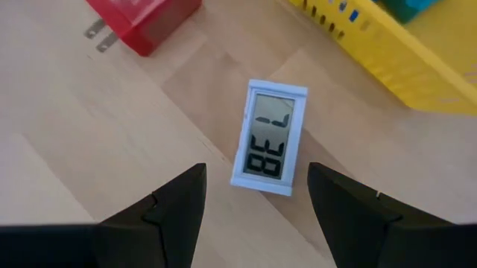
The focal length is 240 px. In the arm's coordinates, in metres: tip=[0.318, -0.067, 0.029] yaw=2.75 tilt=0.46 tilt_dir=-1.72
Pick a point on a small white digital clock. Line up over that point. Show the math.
Small white digital clock: pixel (273, 112)
Going straight down, the gripper lands at: (262, 169)
Error right in the image ≈ 0.007 m
Error up in the image ≈ 0.033 m
Image right, in the arm's axes = (cos(yaw), sin(yaw)) = (cos(2.75), sin(2.75)) = (-0.924, 0.382)
Image up, in the arm's axes = (-sin(yaw), cos(yaw)) = (-0.382, -0.924)
Move = error right × image right + error up × image up = 0.007 × (-0.924, 0.382) + 0.033 × (-0.382, -0.924) = (-0.019, -0.028) m
New position = tip + move = (0.318, -0.067) + (-0.019, -0.028) = (0.299, -0.095) m
Length of the move = √((-0.019)² + (-0.028)²) = 0.034 m
Lined up already (within 0.02 m)? 0.034 ≥ 0.02, so no
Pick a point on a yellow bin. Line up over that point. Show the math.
Yellow bin: pixel (418, 55)
Going straight down, the gripper lands at: (262, 169)
Error right in the image ≈ 0.063 m
Error up in the image ≈ 0.047 m
Image right, in the arm's axes = (cos(yaw), sin(yaw)) = (cos(2.75), sin(2.75)) = (-0.924, 0.382)
Image up, in the arm's axes = (-sin(yaw), cos(yaw)) = (-0.382, -0.924)
Move = error right × image right + error up × image up = 0.063 × (-0.924, 0.382) + 0.047 × (-0.382, -0.924) = (-0.076, -0.019) m
New position = tip + move = (0.318, -0.067) + (-0.076, -0.019) = (0.242, -0.086) m
Length of the move = √((-0.076)² + (-0.019)²) = 0.078 m
Lined up already (within 0.02 m)? 0.078 ≥ 0.02, so no
